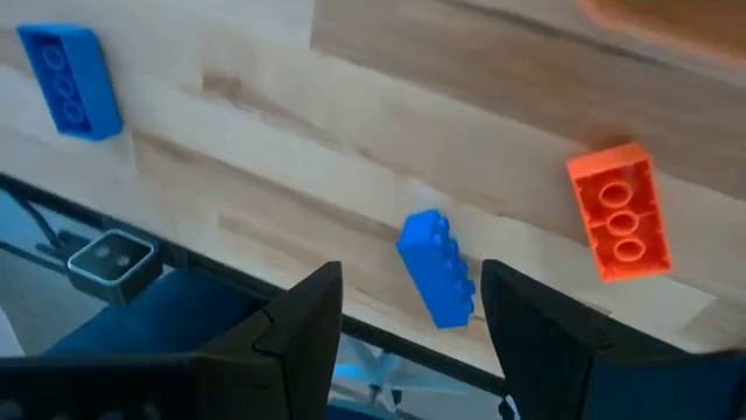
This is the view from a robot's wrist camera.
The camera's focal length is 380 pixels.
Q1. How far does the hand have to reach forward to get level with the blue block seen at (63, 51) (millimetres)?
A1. 136 mm

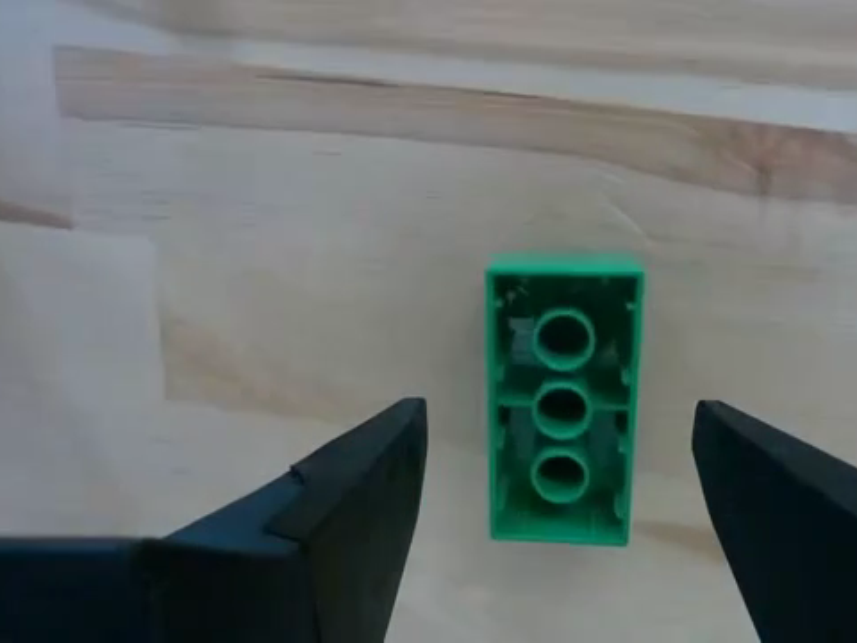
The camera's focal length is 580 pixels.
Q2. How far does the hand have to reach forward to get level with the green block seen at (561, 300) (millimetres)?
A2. 23 mm

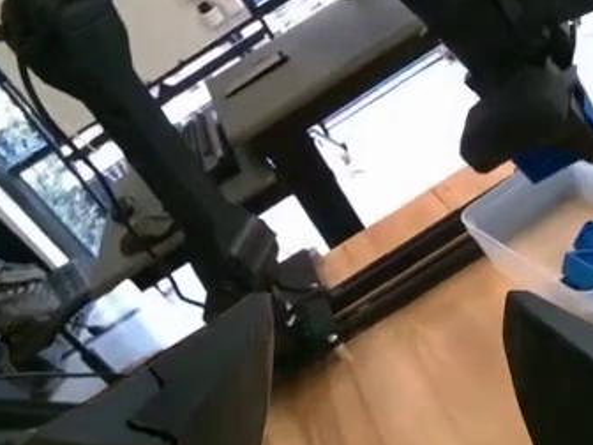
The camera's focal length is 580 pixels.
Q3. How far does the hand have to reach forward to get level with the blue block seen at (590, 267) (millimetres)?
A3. 330 mm

